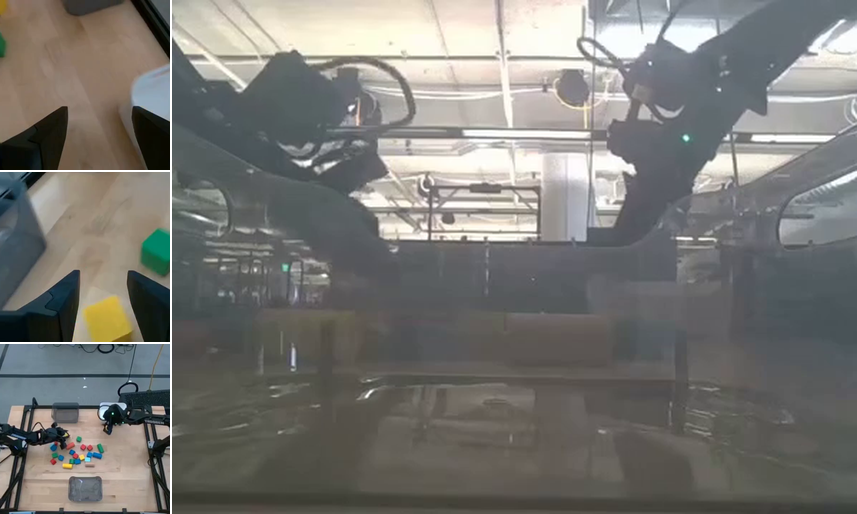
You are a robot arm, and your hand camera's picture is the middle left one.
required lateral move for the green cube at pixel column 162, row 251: right
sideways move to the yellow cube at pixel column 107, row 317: right: 0.4 cm
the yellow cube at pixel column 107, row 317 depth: 12.2 cm
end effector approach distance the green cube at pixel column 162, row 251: 4.3 cm
